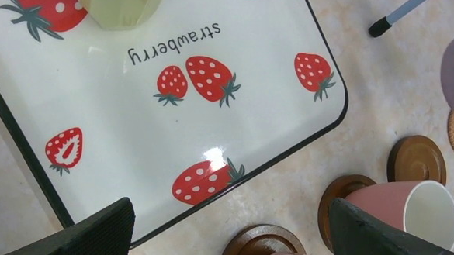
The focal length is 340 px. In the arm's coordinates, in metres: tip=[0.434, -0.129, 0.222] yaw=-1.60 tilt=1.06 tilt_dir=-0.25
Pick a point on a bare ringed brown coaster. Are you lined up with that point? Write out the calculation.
Bare ringed brown coaster: pixel (347, 183)
Going straight down, the gripper lands at: (155, 211)
Gap right in the image ≈ 0.237 m
Gap up in the image ≈ 0.036 m
Image right, in the arm's axes = (cos(yaw), sin(yaw)) = (cos(-1.60), sin(-1.60)) = (-0.029, -1.000)
Image up, in the arm's axes = (-sin(yaw), cos(yaw)) = (1.000, -0.029)
Move = gap right × image right + gap up × image up = 0.237 × (-0.029, -1.000) + 0.036 × (1.000, -0.029) = (0.029, -0.238) m
New position = tip + move = (0.434, -0.129) + (0.029, -0.238) = (0.463, -0.367) m
Distance to move = √(0.029² + (-0.238)²) = 0.240 m
Lined up (within 0.02 m)? 0.240 ≥ 0.02, so no
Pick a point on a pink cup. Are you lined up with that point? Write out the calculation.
Pink cup: pixel (393, 206)
Going straight down, the gripper lands at: (155, 211)
Gap right in the image ≈ 0.218 m
Gap up in the image ≈ 0.005 m
Image right, in the arm's axes = (cos(yaw), sin(yaw)) = (cos(-1.60), sin(-1.60)) = (-0.029, -1.000)
Image up, in the arm's axes = (-sin(yaw), cos(yaw)) = (1.000, -0.029)
Move = gap right × image right + gap up × image up = 0.218 × (-0.029, -1.000) + 0.005 × (1.000, -0.029) = (-0.001, -0.218) m
New position = tip + move = (0.434, -0.129) + (-0.001, -0.218) = (0.433, -0.347) m
Distance to move = √((-0.001)² + (-0.218)²) = 0.218 m
Lined up (within 0.02 m)? 0.218 ≥ 0.02, so no
